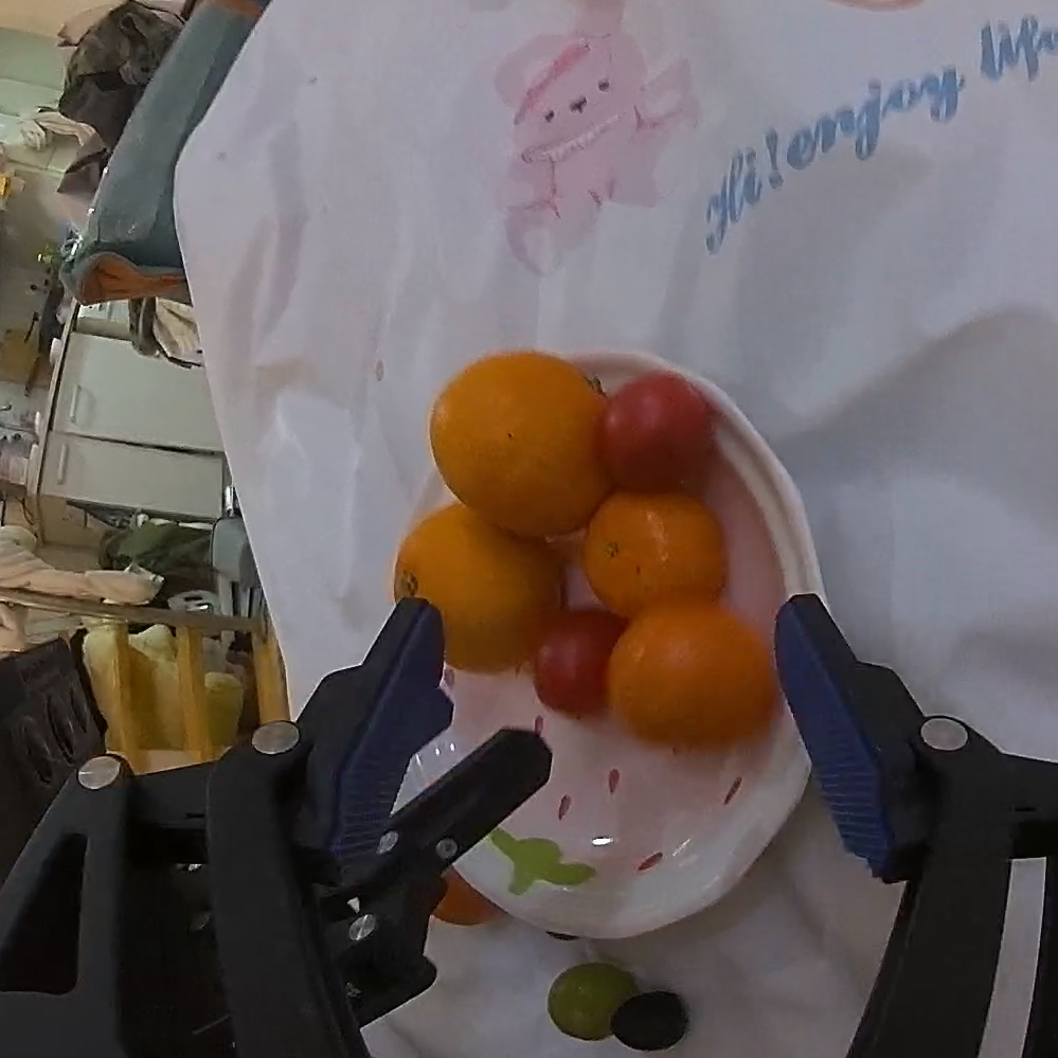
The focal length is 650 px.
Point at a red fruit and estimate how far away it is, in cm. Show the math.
Pixel: (655, 423)
Edges: (653, 373), (657, 490)
Size in the image = sqrt((657 - 653)^2 + (490 - 373)^2) = 117 px
Physical size: about 3.2 cm
Depth = focal length * physical size / size in the image = 650 * 3.2 / 117 = 17.8 cm
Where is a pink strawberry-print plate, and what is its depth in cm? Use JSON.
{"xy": [637, 834], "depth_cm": 18.6}
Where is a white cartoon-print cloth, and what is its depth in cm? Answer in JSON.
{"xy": [1019, 112], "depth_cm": 13.0}
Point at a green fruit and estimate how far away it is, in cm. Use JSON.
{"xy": [590, 991], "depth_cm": 16.5}
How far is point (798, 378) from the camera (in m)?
0.170
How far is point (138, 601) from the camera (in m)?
1.117
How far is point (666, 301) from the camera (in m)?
0.210
